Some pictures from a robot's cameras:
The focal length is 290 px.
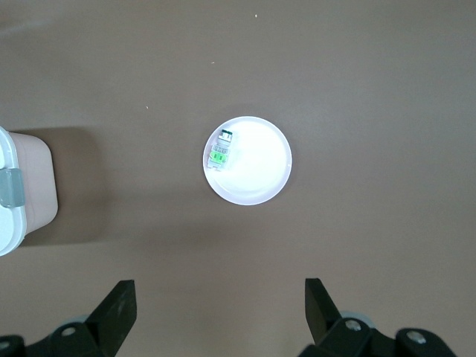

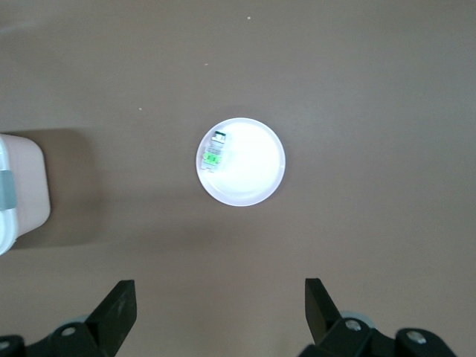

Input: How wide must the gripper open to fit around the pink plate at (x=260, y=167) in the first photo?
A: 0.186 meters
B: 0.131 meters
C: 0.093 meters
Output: A
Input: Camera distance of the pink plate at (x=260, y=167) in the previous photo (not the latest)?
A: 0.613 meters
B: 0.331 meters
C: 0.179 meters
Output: A
